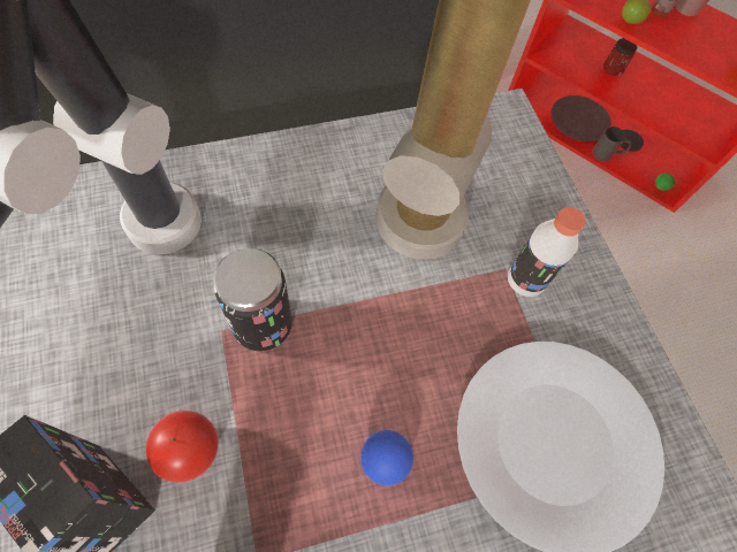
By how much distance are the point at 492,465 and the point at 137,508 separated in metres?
0.37

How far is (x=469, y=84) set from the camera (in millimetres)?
474

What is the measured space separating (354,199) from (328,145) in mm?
102

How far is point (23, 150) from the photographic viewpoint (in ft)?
1.30

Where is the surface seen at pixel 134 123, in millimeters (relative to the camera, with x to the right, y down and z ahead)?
(-225, -146, 514)

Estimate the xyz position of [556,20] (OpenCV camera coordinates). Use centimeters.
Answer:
(60.5, -82.4, 172.3)

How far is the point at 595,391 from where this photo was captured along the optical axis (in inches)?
25.29

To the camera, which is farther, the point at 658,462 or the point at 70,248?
the point at 70,248

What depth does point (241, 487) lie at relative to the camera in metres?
0.58

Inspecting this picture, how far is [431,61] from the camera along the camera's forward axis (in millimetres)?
482

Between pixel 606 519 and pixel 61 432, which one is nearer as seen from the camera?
pixel 61 432

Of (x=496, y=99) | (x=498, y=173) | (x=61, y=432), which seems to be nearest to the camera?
(x=61, y=432)

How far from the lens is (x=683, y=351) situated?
5.029 feet

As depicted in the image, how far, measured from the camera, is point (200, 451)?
21.23 inches

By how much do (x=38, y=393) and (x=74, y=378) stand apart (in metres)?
0.04

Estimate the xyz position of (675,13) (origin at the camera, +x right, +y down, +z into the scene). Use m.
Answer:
(0.854, -0.732, 1.491)

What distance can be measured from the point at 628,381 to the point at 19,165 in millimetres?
654

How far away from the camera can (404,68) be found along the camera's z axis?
89.5 cm

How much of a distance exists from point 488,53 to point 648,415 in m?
0.45

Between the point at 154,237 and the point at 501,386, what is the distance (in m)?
0.46

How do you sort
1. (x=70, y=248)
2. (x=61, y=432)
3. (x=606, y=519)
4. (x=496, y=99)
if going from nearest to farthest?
(x=61, y=432), (x=606, y=519), (x=70, y=248), (x=496, y=99)

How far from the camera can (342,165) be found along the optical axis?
0.78 m

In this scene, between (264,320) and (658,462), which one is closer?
(264,320)
